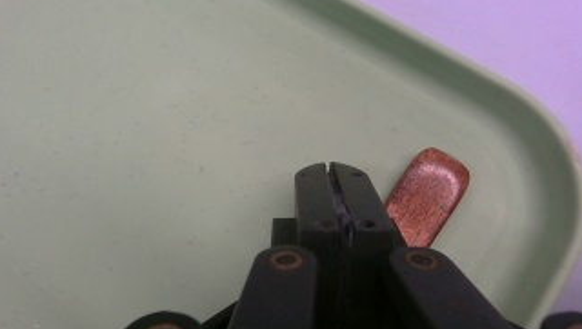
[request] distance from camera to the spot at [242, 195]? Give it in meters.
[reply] ~0.115 m
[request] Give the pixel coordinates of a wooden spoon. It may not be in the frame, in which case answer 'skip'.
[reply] [424, 195]
